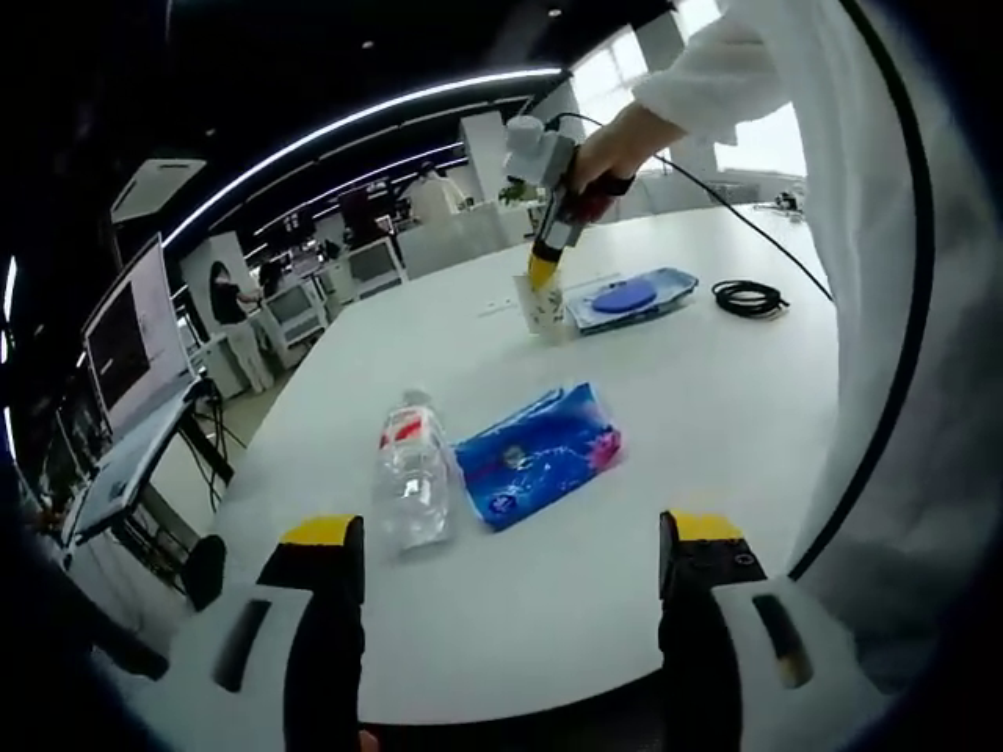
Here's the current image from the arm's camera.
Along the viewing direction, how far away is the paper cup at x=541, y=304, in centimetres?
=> about 41.8 cm
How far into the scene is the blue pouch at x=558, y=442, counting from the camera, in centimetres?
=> about 26.9 cm
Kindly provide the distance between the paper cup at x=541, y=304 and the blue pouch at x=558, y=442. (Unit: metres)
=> about 0.208 m
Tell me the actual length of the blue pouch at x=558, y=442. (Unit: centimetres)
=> about 12.7 cm
